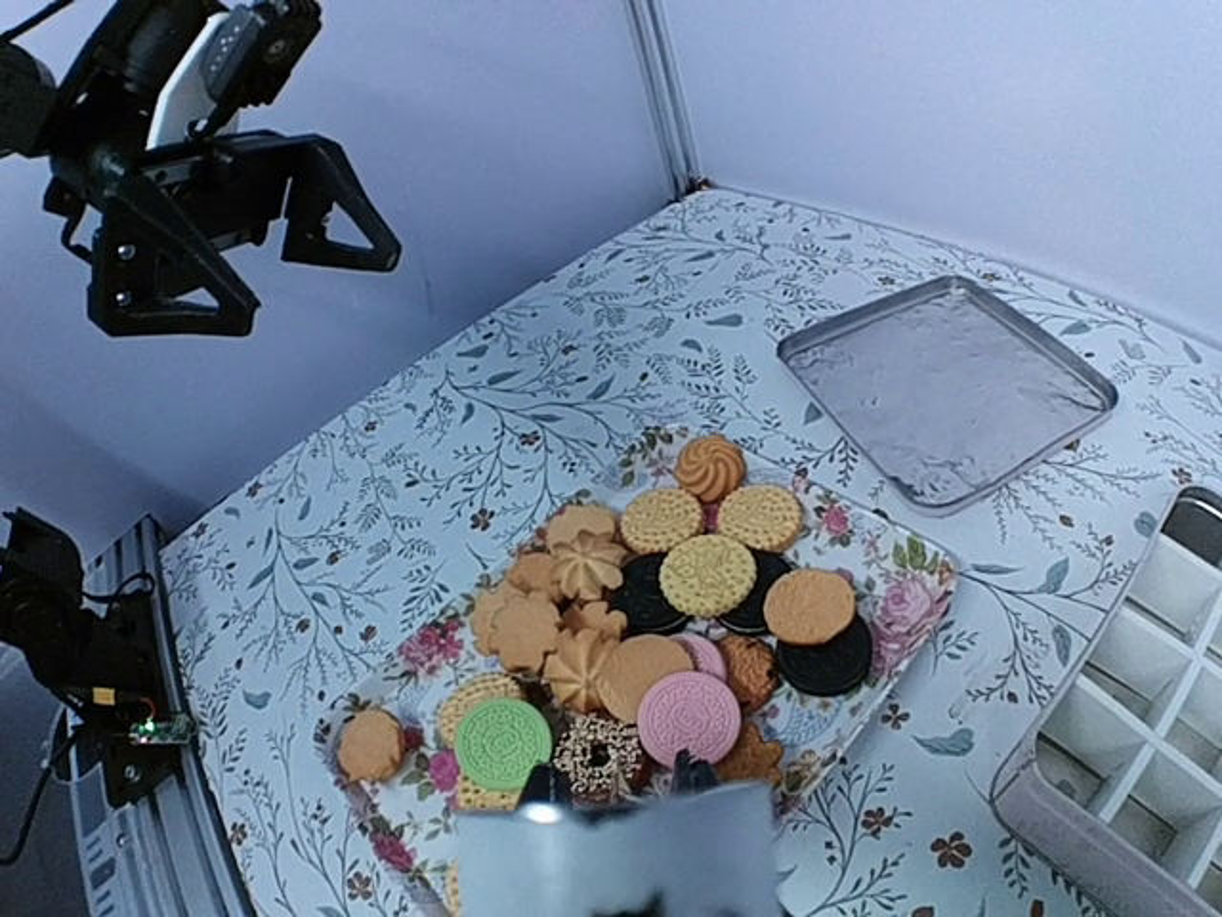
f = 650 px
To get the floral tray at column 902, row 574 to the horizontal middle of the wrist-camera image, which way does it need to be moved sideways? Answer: left
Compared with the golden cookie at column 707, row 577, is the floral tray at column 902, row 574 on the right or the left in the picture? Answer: right
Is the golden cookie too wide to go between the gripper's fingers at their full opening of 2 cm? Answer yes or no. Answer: Yes
